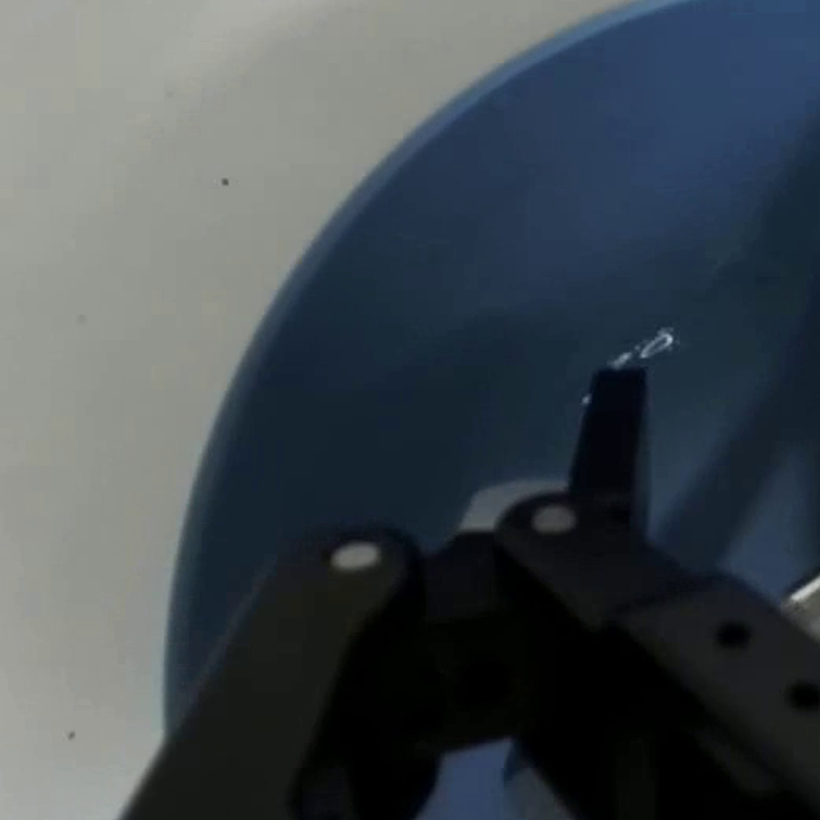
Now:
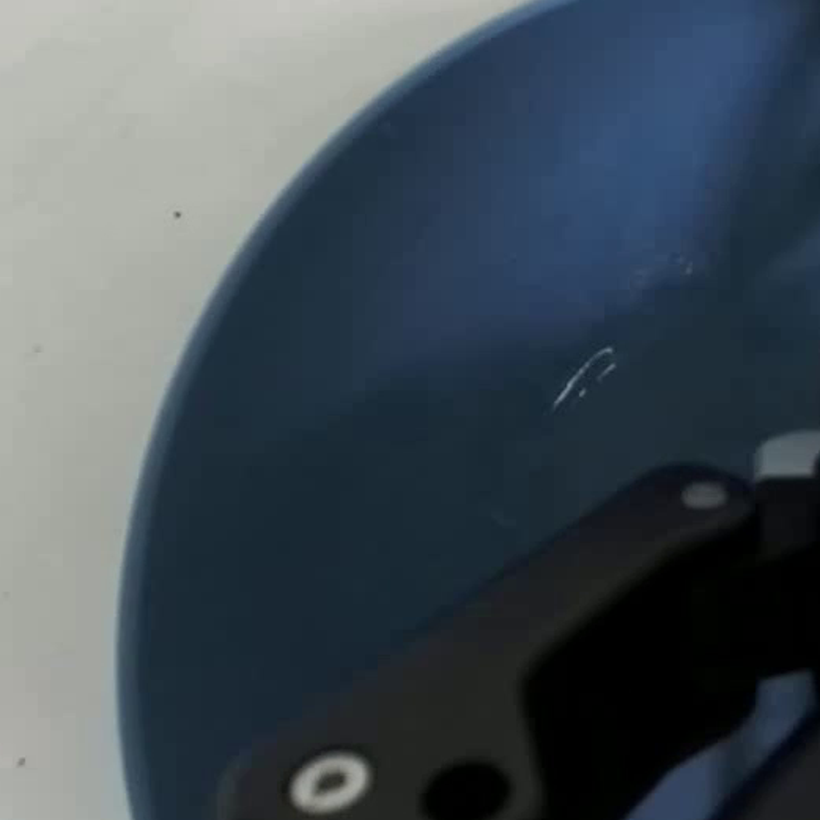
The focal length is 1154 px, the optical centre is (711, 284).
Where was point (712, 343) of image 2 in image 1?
[770, 337]
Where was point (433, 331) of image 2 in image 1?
[501, 329]
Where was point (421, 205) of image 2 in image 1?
[501, 208]
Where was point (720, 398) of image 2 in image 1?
[776, 393]
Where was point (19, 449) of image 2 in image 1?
[62, 422]
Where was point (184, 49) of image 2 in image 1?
[230, 5]
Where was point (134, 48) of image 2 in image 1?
[177, 1]
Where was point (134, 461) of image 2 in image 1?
[180, 438]
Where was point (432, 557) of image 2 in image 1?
hidden
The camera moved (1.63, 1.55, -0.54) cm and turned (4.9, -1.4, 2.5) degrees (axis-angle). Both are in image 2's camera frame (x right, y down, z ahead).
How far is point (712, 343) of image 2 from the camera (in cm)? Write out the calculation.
In image 1: (770, 337)
Lens distortion: small
Without the rotation = (770, 337) rotated by (-4.9, 1.4, -2.5) degrees = (803, 433)
Parallax in x = 803 - 712 = 91 px
Pixels from centre = 803 - 711 = 92 px
Depth = (focal length × move right - pixels from centre × move ahead) / parallax = (1154 × 1.63 - 92 × (-0.54)) / 91 = (1881.02 - (-49.68)) / 91 = 1930.7 / 91 = 21.2 cm
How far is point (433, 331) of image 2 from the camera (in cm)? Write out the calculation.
In image 1: (501, 329)
Lens distortion: small
Without the rotation = (501, 329) rotated by (-4.9, 1.4, -2.5) degrees = (533, 437)
Parallax in y = 437 - 331 = 106 px
Pixels from centre = 437 - 284 = 153 px
Depth = (focal length × move down - pixels from centre × move ahead) / parallax = (1154 × 1.55 - 153 × (-0.54)) / 106 = (1788.7 - (-82.62)) / 106 = 1871.32 / 106 = 17.7 cm
